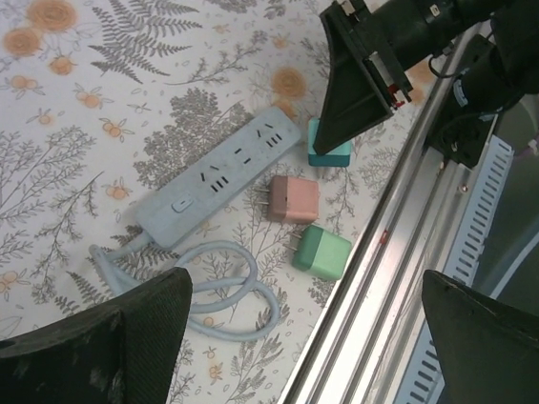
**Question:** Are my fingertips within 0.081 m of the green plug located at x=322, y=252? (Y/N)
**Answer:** N

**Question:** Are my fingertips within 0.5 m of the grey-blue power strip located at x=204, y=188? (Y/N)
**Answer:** Y

